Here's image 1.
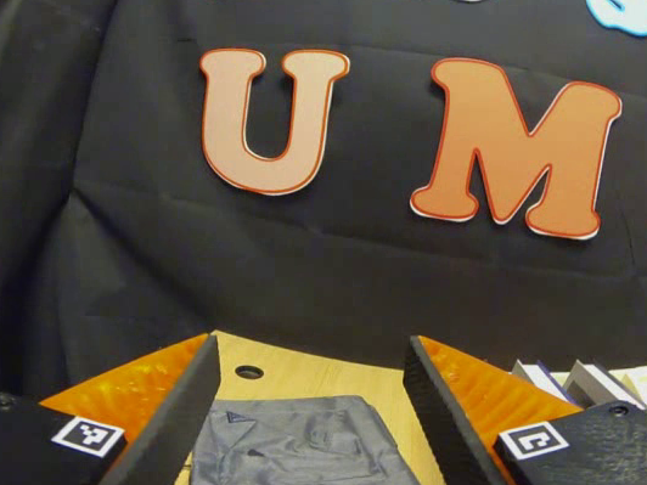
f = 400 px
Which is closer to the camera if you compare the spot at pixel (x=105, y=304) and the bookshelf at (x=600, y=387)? the bookshelf at (x=600, y=387)
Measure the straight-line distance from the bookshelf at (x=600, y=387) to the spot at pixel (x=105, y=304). 1010 millimeters
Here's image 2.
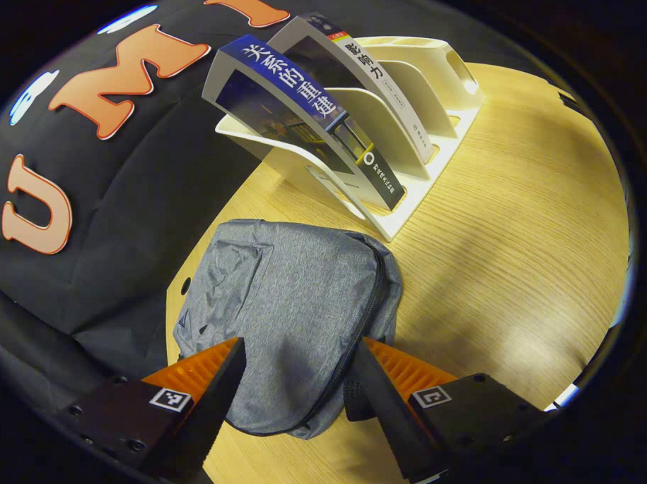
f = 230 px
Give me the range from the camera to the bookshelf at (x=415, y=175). 250 millimeters
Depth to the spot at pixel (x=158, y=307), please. 627 millimeters
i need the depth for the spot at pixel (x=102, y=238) 408 millimeters
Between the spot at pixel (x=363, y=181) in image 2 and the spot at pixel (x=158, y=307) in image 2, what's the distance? 823 millimeters
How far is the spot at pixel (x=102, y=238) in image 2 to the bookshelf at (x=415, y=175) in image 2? 751 millimeters
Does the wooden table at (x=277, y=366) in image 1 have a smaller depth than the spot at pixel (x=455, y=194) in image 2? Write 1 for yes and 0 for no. 0
